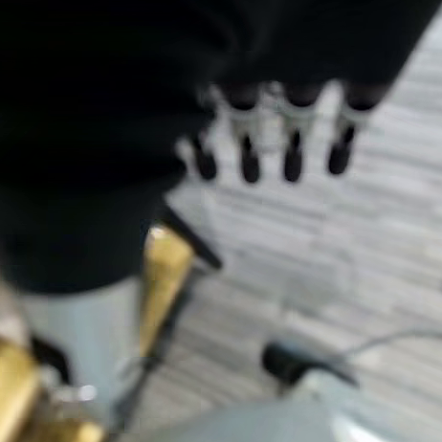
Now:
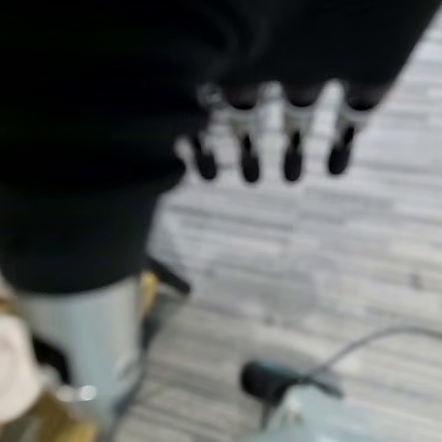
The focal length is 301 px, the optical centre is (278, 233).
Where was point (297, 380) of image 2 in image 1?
[315, 365]
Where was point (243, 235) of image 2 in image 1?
[276, 221]
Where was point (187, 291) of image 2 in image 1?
[218, 267]
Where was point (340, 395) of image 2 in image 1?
[356, 385]
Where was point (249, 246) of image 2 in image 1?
[281, 232]
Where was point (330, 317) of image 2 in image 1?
[354, 310]
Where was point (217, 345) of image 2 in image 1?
[242, 323]
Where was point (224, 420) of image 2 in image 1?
[241, 393]
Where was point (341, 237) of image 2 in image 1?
[374, 233]
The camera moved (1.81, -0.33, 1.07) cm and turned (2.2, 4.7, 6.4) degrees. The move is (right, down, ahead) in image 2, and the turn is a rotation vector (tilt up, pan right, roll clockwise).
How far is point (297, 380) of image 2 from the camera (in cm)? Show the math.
Match in image 1: (315, 365)
Lens distortion: small
Corrected for the turn = (315, 365) rotated by (-2.2, -4.7, -6.4) degrees = (306, 374)
Parallax in x = 306 - 297 = 9 px, too small to triangulate
Depth by eye ≈ 56.5 cm
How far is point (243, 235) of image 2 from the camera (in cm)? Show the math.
Match in image 1: (276, 221)
Lens distortion: small
Corrected for the turn = (276, 221) rotated by (-2.2, -4.7, -6.4) degrees = (251, 234)
Parallax in x = 251 - 243 = 8 px, too small to triangulate
Depth by eye ≈ 73.5 cm
